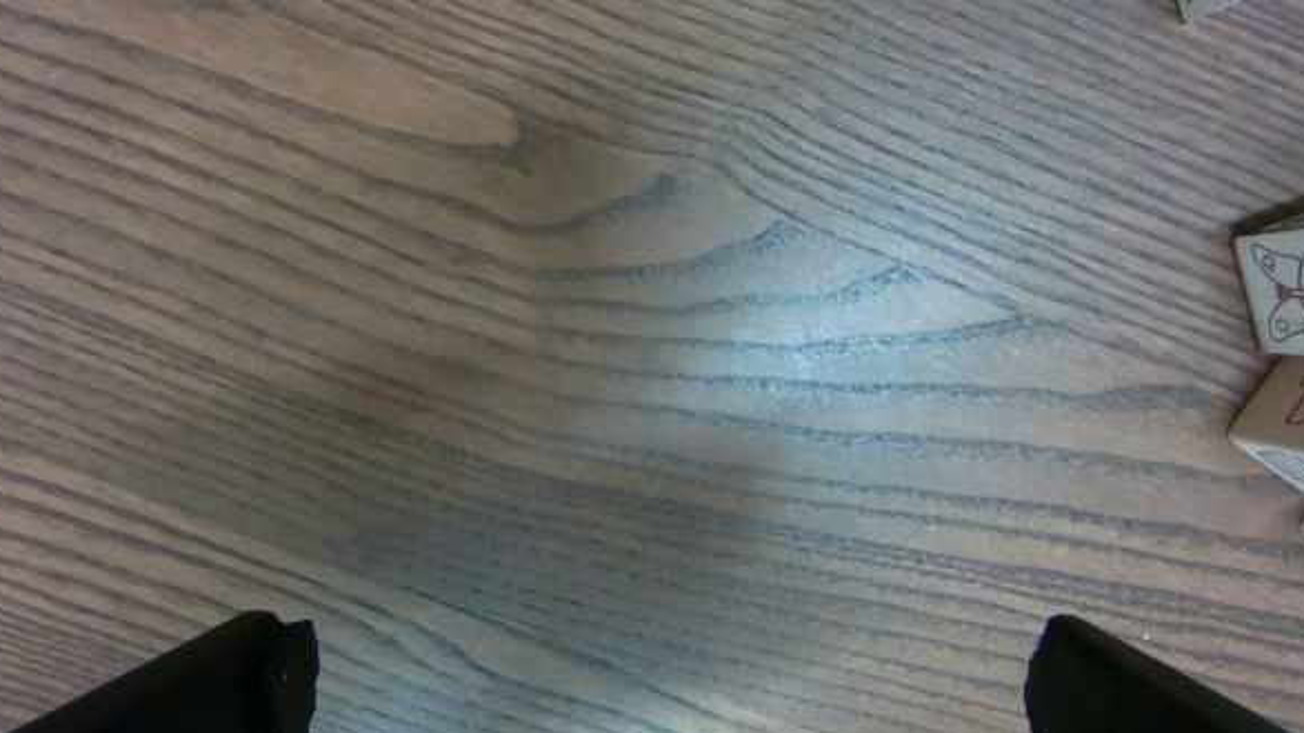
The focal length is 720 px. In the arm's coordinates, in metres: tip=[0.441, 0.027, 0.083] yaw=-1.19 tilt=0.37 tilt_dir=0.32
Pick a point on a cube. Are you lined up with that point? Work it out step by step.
Cube: pixel (1296, 256)
Spot straight below the gripper: (632, 504)
Offset right in the image ≈ 0.150 m
Offset up in the image ≈ 0.062 m
Image right, in the arm's axes = (cos(yaw), sin(yaw)) = (cos(-1.19), sin(-1.19)) = (0.372, -0.928)
Image up, in the arm's axes = (-sin(yaw), cos(yaw)) = (0.928, 0.372)
Move = offset right × image right + offset up × image up = 0.150 × (0.372, -0.928) + 0.062 × (0.928, 0.372) = (0.113, -0.116) m
Target = tip + move = (0.441, 0.027) + (0.113, -0.116) = (0.554, -0.089) m
Distance to move = √(0.113² + (-0.116)²) = 0.162 m
Lined up (within 0.02 m)? 0.162 ≥ 0.02, so no
